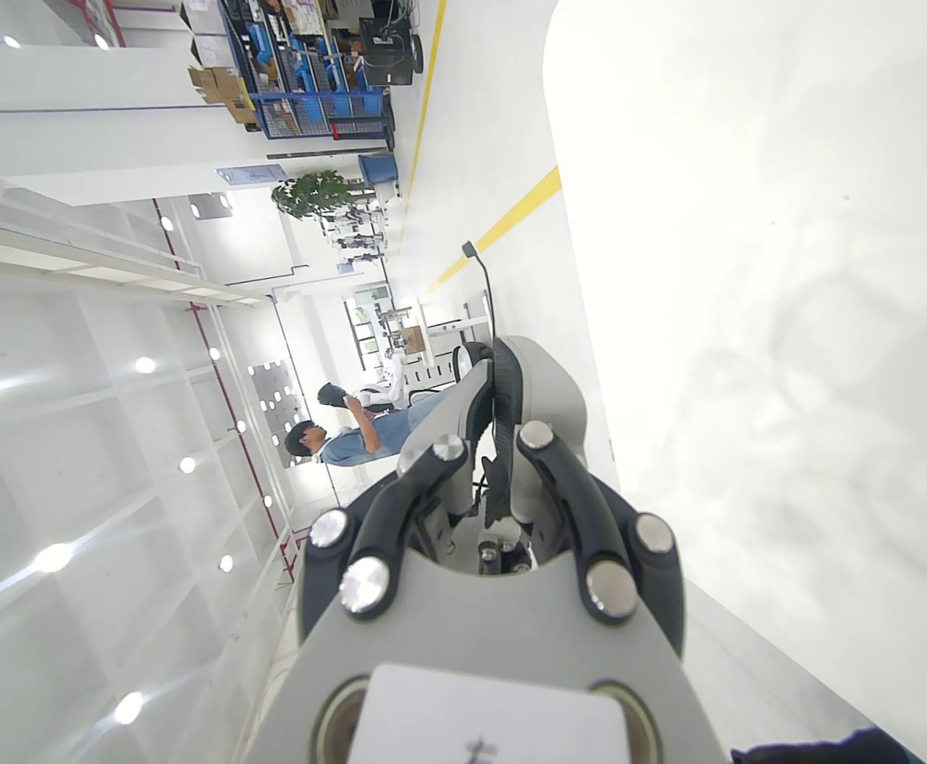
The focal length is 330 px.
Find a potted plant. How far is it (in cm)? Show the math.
Location: (300, 197)
Edges: (276, 204), (348, 182)
Size in pixels = √((348 - 276)² + (204 - 182)²) = 75 px
Actual size ≈ 113.1 cm
Depth = focal length × actual size / size in pixels = 330 × 113.1 / 75 = 497.6 cm
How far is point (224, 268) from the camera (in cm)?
590.8
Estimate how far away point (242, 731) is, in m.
4.030
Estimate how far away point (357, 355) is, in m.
6.397
